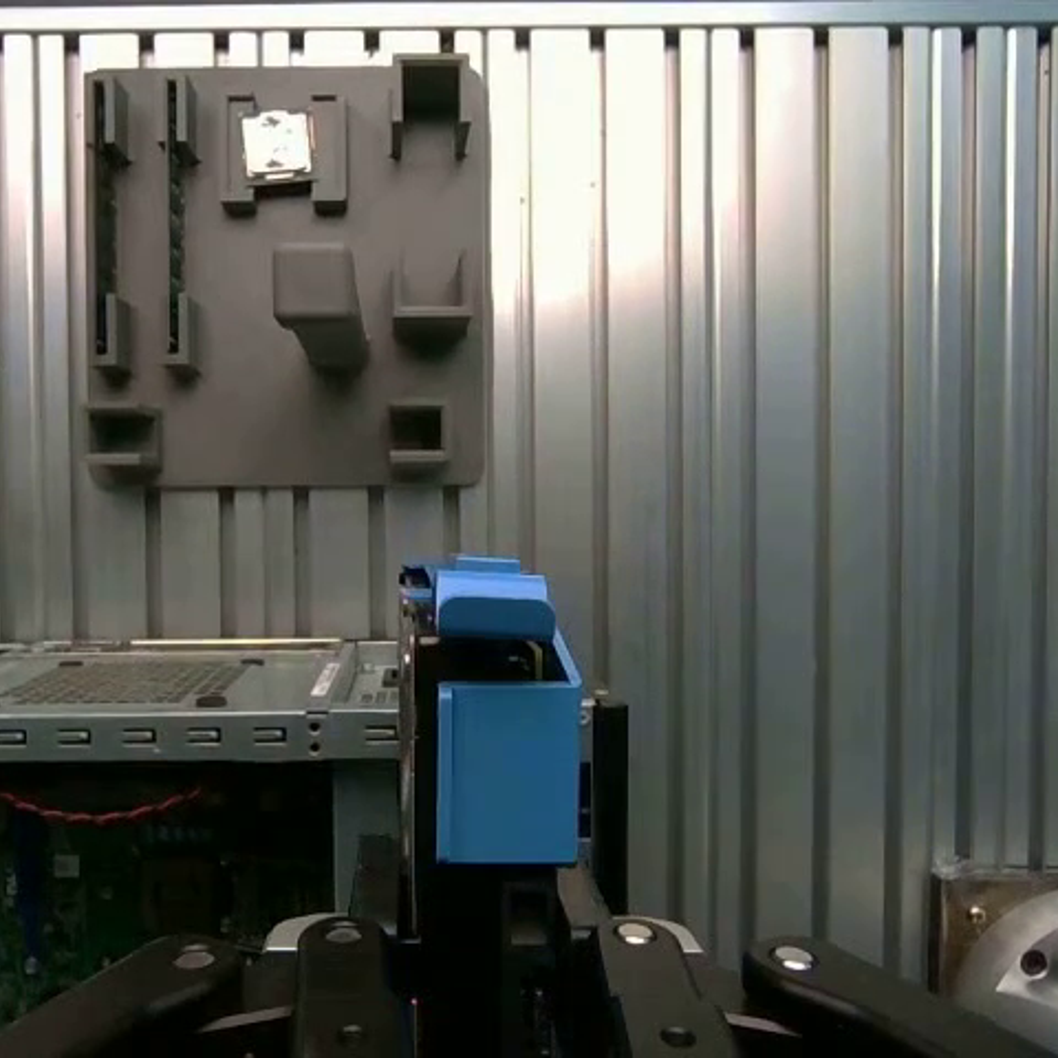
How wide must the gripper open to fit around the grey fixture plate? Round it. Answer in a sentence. That'd be about 0.20 meters.
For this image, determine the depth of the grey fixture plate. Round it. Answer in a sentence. That's 0.32 meters.
